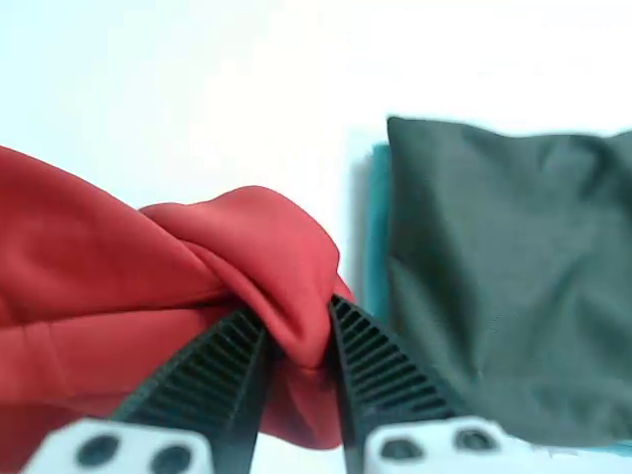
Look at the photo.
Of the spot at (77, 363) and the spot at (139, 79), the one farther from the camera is the spot at (139, 79).
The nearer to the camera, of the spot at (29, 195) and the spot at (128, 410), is the spot at (128, 410).
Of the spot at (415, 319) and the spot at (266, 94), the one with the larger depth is the spot at (266, 94).
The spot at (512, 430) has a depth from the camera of 17.2 cm.
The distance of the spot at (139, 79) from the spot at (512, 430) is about 26.4 cm.
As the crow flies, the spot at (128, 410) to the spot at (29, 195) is 8.3 cm.
